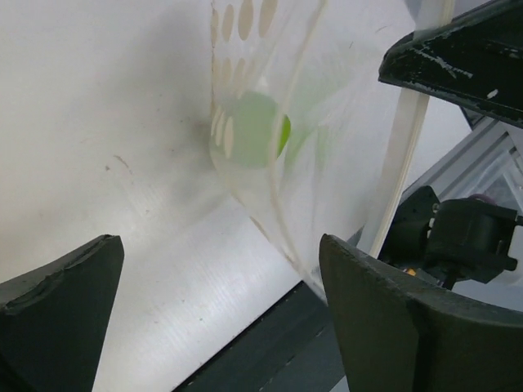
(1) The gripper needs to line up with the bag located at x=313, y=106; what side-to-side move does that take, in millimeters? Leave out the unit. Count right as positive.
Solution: 122
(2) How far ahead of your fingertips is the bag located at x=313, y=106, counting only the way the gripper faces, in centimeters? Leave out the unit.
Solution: 30.0
